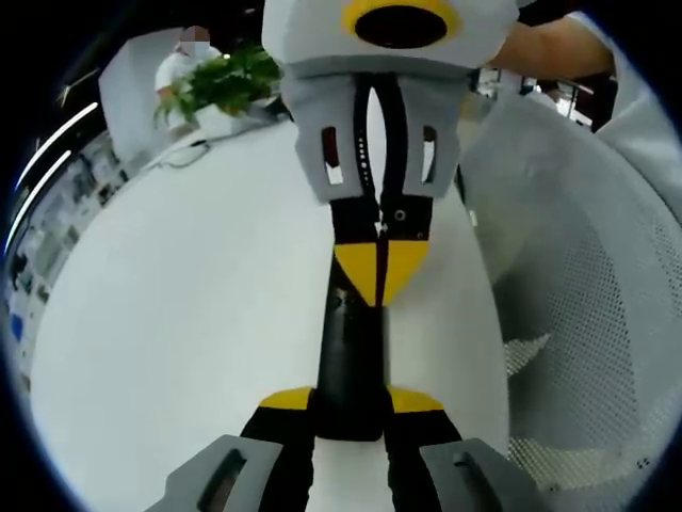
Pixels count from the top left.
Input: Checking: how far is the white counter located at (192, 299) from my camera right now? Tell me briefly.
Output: Roughly 176 mm from the viewpoint.
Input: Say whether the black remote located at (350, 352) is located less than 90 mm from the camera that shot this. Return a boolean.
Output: False
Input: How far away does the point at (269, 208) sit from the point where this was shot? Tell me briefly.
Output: Estimated at 248 mm.
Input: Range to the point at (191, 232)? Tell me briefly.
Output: Somewhere near 239 mm.
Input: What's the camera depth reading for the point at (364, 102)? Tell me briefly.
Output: Close to 80 mm.
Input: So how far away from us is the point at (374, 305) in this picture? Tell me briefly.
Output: Estimated at 146 mm.
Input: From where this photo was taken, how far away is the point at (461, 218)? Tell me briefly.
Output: Estimated at 216 mm.
